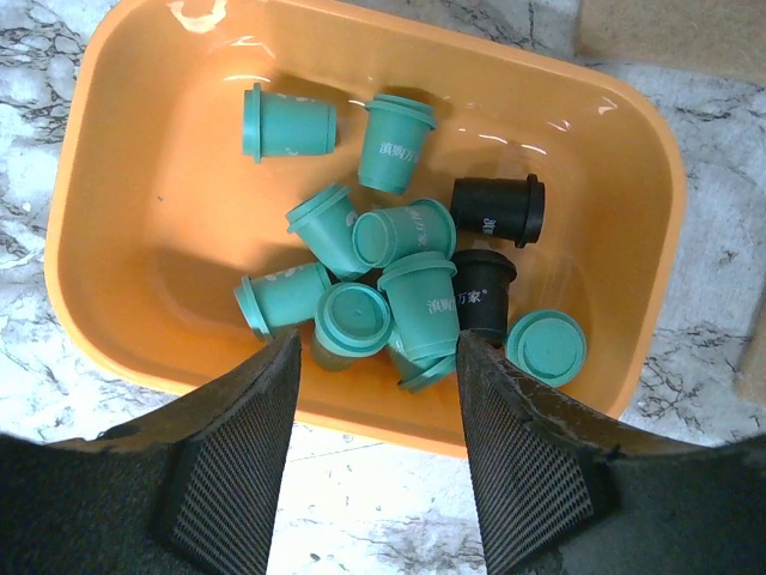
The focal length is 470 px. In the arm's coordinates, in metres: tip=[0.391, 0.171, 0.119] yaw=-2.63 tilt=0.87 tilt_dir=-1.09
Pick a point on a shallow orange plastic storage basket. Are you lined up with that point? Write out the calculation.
Shallow orange plastic storage basket: pixel (163, 215)
Spot straight below the gripper: (369, 330)
Offset right in the picture ≈ -0.105 m
Offset up in the picture ≈ 0.057 m
Picture right, in the arm's axes = (cos(yaw), sin(yaw)) = (cos(-2.63), sin(-2.63)) = (-0.872, -0.490)
Picture up, in the arm's axes = (-sin(yaw), cos(yaw)) = (0.490, -0.872)
Move = offset right × picture right + offset up × picture up = -0.105 × (-0.872, -0.490) + 0.057 × (0.490, -0.872) = (0.119, 0.002) m
Target = tip + move = (0.391, 0.171) + (0.119, 0.002) = (0.510, 0.173) m
Distance to move = √(0.119² + 0.002²) = 0.119 m
Lined up (within 0.02 m)? 0.119 ≥ 0.02, so no
